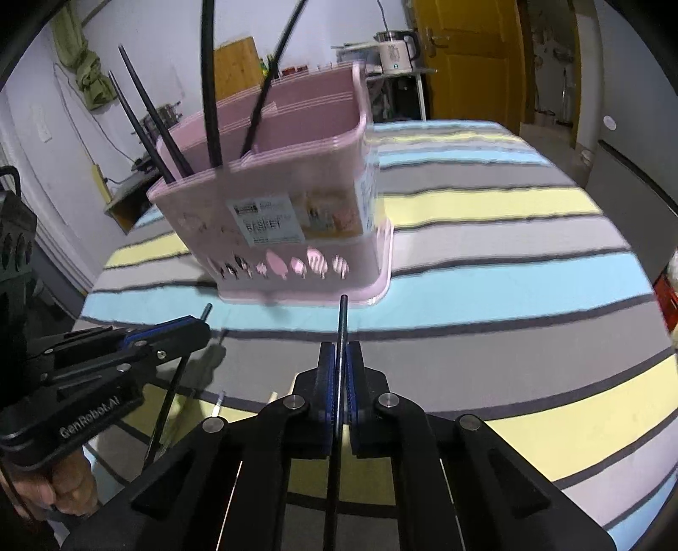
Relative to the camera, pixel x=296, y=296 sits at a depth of 18.4 centimeters.
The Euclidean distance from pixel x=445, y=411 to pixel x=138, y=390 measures 14.8 centimeters.
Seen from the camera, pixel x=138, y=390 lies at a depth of 8.1 centimeters.
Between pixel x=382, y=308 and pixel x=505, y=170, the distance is 22.8 centimeters.
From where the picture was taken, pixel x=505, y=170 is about 23.2 centimeters away.
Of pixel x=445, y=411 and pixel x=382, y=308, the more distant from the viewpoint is pixel x=382, y=308.
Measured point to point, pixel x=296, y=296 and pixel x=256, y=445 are 13.1 centimeters apart.
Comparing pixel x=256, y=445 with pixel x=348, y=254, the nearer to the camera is pixel x=256, y=445.
